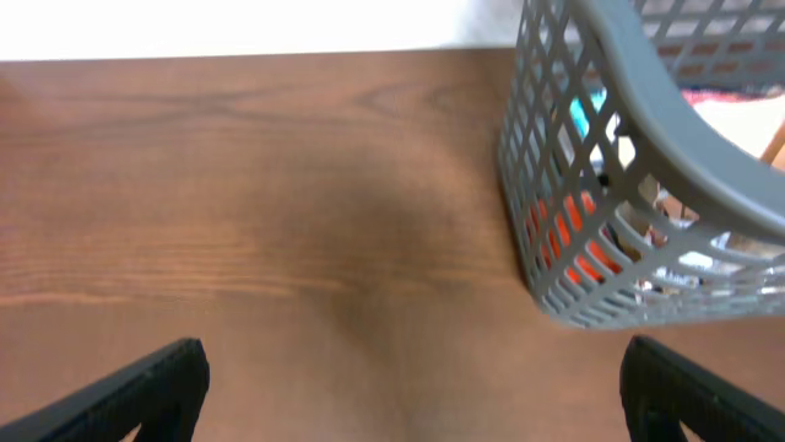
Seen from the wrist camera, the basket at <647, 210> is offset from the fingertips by 113 mm to the right.
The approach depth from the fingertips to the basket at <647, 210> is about 91 mm.
